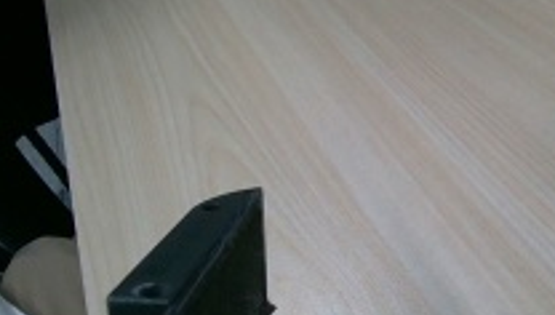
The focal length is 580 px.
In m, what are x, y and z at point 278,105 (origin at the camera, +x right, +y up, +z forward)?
(0.002, 0.022, 0.250)

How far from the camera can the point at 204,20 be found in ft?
1.091

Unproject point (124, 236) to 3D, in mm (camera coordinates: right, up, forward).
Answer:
(-59, -32, 246)

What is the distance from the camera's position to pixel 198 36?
12.81 inches

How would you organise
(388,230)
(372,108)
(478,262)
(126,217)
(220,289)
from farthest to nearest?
(126,217) > (372,108) > (388,230) > (478,262) > (220,289)

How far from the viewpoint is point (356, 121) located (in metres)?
0.219

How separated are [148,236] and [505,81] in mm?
148

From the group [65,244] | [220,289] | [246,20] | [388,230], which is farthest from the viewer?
[65,244]

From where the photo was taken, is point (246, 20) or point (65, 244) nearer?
point (246, 20)

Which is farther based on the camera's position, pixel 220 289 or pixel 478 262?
pixel 478 262

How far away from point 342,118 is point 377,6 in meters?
0.067

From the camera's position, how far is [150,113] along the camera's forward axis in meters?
0.296

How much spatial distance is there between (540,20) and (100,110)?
0.734 feet

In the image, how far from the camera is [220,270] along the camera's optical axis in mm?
81

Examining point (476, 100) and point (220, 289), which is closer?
point (220, 289)

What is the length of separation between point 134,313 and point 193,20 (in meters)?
0.287

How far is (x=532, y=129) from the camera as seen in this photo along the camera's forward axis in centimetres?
17.4

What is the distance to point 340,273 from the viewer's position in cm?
17.8

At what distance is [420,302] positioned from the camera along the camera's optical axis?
158 mm

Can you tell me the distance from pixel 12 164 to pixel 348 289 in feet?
1.361

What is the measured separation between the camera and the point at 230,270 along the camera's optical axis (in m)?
0.085

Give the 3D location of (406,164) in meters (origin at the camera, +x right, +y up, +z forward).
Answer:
(0.044, -0.002, 0.193)
